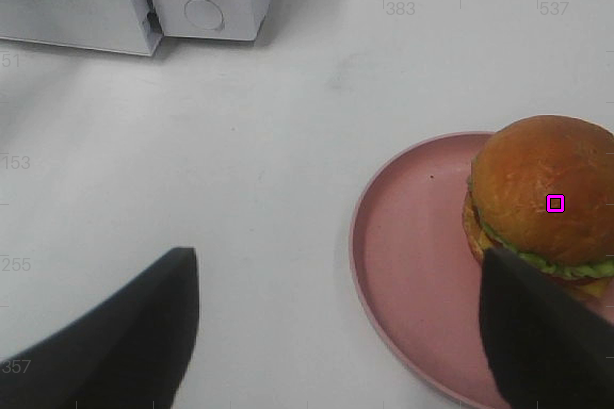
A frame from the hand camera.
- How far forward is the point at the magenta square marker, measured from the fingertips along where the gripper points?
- about 5.7 inches
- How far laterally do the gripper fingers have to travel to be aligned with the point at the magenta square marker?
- right: 4.5 inches
